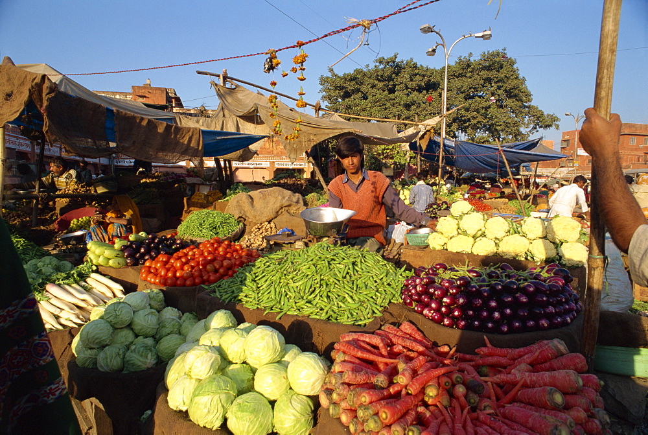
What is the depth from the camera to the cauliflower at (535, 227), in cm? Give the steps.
Edge pixels: (521, 228), (545, 228)
Physical span across the line of sight: about 32.5 cm
Span in the image = 545 - 521 = 24 px
Focal length: about 340 px
Distance from the camera = focal length * physical span / span in the image = 340 * 32.5 / 24 = 460.4 cm
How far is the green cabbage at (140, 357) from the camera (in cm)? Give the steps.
Edge pixels: (124, 359), (158, 359)
Physical span across the line of sight: about 29.6 cm
Span in the image = 158 - 124 = 34 px
Distance from the camera = focal length * physical span / span in the image = 340 * 29.6 / 34 = 296.0 cm
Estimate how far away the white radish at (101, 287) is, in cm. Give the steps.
Edge pixels: (85, 279), (113, 296)
Physical span across the line of sight: about 41.5 cm
Span in the image = sqrt((113 - 85)^2 + (296 - 279)^2) = 33 px
Distance from the camera = focal length * physical span / span in the image = 340 * 41.5 / 33 = 427.6 cm
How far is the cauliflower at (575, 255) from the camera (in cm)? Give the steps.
Edge pixels: (558, 252), (588, 252)
Physical span across the line of sight: about 35.3 cm
Span in the image = 588 - 558 = 30 px
Distance from the camera = focal length * physical span / span in the image = 340 * 35.3 / 30 = 400.1 cm
